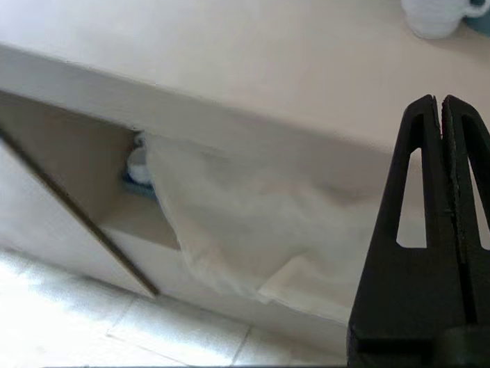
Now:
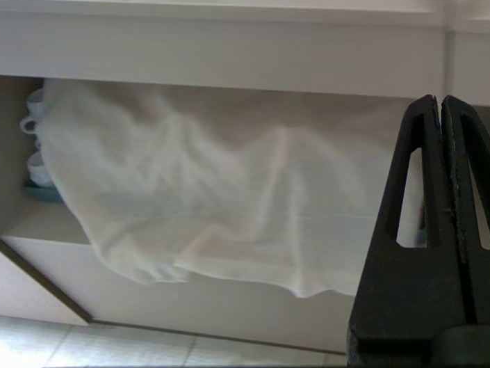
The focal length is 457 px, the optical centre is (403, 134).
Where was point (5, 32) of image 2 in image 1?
[170, 112]
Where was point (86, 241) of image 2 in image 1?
[177, 247]
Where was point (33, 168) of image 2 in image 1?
[134, 166]
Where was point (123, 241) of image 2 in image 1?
[211, 255]
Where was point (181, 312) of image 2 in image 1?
[246, 311]
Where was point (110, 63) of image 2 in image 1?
[265, 156]
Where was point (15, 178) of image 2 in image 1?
[115, 171]
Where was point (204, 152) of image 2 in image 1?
[308, 198]
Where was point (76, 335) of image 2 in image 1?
[142, 303]
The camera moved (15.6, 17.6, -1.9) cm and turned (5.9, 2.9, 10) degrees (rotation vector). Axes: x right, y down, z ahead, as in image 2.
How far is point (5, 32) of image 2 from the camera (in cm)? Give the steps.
Same point in image 1: (170, 112)
Lens distortion: small
Without the rotation = (170, 112) rotated by (-5.9, -2.9, -10) degrees = (143, 203)
Shift in y = 203 - 32 = 171 px
Pixels from centre = 203 - 134 = 69 px
Depth = (focal length × move down - pixels from centre × move ahead) / shift = (457 × 17.6 - 69 × (-1.9)) / 171 = (8043.2 - (-131.1)) / 171 = 8174.3 / 171 = 47.8 cm
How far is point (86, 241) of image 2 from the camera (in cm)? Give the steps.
Same point in image 1: (177, 247)
Lens distortion: small
Without the rotation = (177, 247) rotated by (-5.9, -2.9, -10) degrees = (168, 345)
Shift in y = 345 - 241 = 104 px
Pixels from centre = 345 - 134 = 211 px
Depth = (focal length × move down - pixels from centre × move ahead) / shift = (457 × 17.6 - 211 × (-1.9)) / 104 = (8043.2 - (-400.9)) / 104 = 8444.1 / 104 = 81.2 cm
